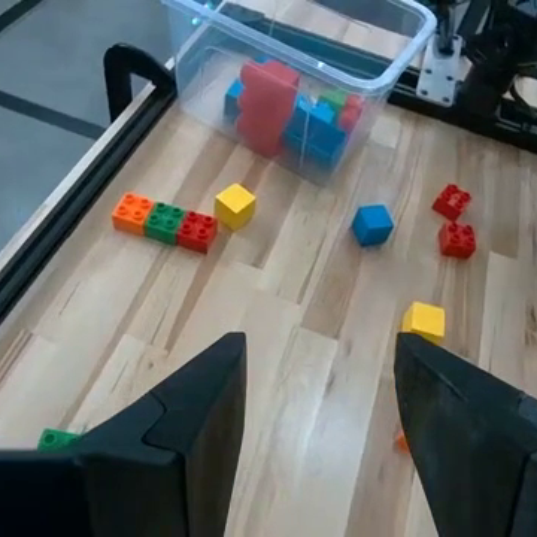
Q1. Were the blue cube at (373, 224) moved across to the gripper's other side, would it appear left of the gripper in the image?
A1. yes

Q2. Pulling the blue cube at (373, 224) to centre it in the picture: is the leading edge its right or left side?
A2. left

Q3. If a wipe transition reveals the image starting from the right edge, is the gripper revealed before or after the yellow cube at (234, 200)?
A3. before

